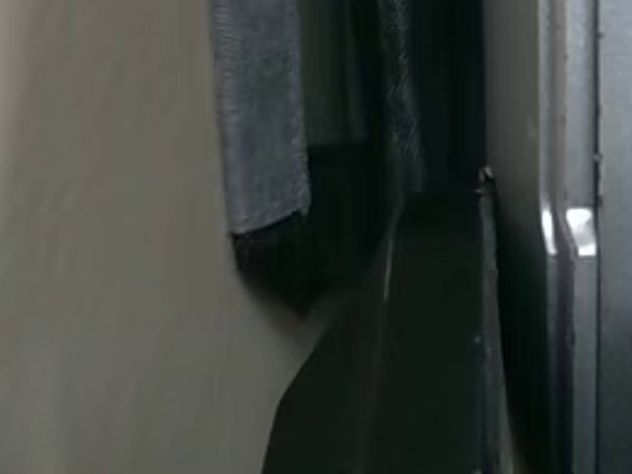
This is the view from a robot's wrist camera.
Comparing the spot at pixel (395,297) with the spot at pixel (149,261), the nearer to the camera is the spot at pixel (395,297).
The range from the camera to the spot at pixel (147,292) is 9.3 centimeters.
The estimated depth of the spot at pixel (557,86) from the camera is 6.8 centimeters.
